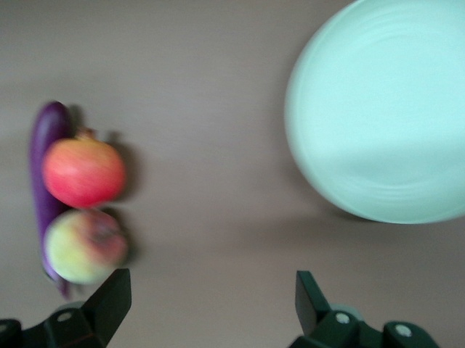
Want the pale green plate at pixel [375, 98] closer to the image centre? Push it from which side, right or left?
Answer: right
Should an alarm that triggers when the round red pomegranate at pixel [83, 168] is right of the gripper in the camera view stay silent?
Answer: yes
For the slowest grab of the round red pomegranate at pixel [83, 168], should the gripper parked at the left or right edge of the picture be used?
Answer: right
